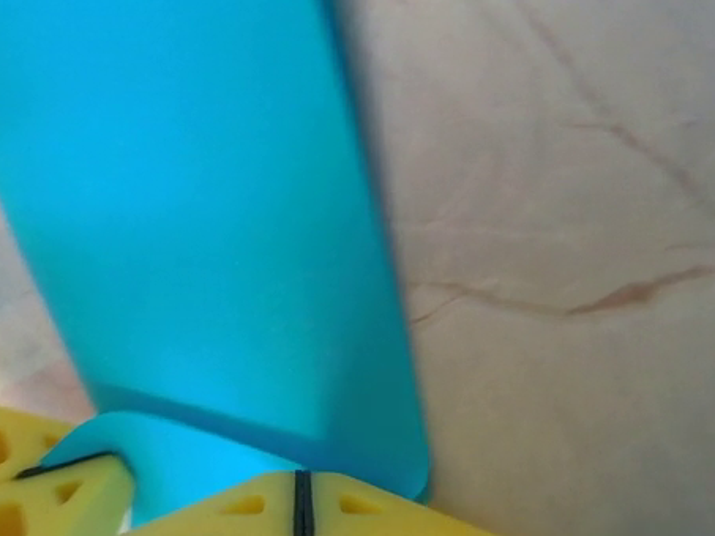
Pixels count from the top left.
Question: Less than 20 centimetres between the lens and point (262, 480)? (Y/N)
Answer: Y.

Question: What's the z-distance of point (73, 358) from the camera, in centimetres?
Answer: Approx. 14 centimetres.

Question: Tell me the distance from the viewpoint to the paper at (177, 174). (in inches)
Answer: Approx. 3 inches.

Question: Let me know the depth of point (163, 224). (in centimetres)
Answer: Approx. 9 centimetres.

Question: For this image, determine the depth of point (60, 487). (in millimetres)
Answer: Approx. 126 millimetres.

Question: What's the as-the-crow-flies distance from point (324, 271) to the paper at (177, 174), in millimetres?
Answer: Approx. 26 millimetres.

